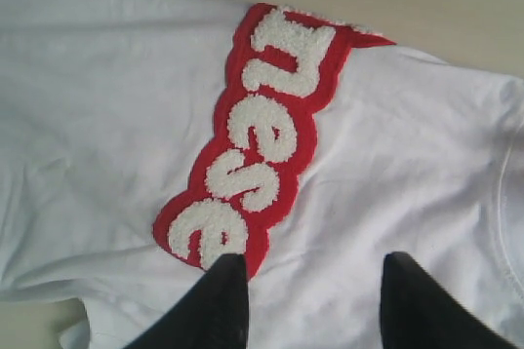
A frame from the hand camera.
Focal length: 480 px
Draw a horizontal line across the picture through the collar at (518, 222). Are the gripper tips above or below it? below
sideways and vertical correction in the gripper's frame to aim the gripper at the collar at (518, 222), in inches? 4.2 inches right and 1.8 inches down
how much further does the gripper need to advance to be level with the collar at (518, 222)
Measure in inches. roughly 4.7 inches
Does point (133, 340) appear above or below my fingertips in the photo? below
